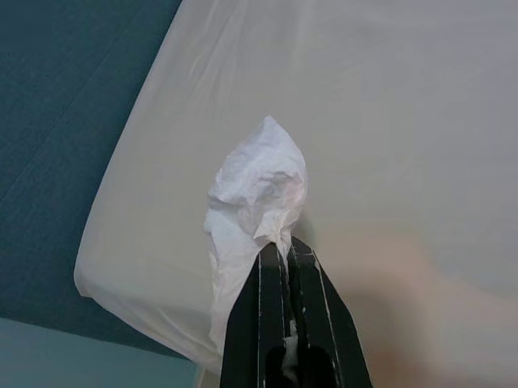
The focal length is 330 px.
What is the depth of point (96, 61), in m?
0.35
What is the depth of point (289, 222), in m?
0.11
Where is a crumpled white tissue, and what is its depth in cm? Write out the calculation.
Position in the image: (255, 194)
Edges: (211, 339), (279, 125)
Span in pixels = sqrt((279 - 211)^2 + (339 - 125)^2) = 225 px
True span ≈ 8.4 cm
Distance = focal length * true span / span in pixels = 330 * 8.4 / 225 = 12.3 cm
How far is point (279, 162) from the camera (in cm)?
11.9
